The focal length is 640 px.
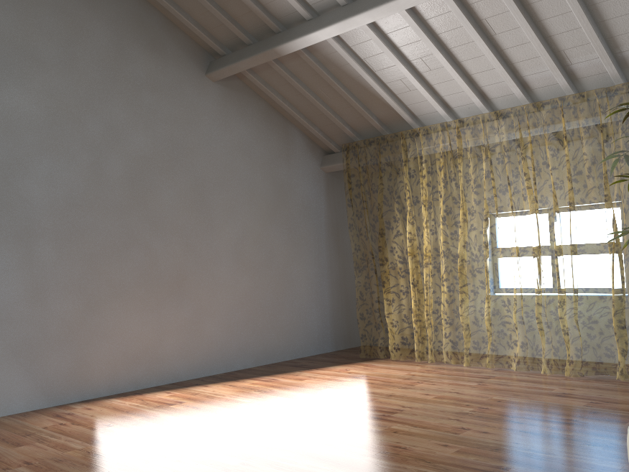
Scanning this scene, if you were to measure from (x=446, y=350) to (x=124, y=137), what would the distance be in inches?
435

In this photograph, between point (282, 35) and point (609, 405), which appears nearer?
point (609, 405)

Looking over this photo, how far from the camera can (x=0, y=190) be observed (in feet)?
17.3

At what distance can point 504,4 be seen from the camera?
530cm

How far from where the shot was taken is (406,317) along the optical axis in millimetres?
17049

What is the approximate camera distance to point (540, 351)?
543 inches

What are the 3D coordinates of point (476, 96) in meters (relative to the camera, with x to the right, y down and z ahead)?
(1.61, -1.39, 6.38)

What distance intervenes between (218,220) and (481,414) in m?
3.55

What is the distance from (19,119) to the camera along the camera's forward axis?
543cm

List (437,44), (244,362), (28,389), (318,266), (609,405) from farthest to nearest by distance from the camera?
(318,266), (244,362), (437,44), (28,389), (609,405)

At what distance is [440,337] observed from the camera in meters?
15.9

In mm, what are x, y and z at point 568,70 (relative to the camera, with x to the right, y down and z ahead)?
(2287, -1491, 5813)

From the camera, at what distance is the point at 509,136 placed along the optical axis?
14.5 meters

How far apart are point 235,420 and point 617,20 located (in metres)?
4.33

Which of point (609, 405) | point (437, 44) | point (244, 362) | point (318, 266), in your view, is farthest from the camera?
point (318, 266)

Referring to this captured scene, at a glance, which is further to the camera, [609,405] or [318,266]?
[318,266]

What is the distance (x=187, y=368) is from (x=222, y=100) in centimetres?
295

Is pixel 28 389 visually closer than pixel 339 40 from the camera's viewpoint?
Yes

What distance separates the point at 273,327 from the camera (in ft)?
24.4

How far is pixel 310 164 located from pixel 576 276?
1320cm

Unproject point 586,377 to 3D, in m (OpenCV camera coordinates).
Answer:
(2.44, 1.27, 5.79)

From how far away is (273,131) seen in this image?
765 cm

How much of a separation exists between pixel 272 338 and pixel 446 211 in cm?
965
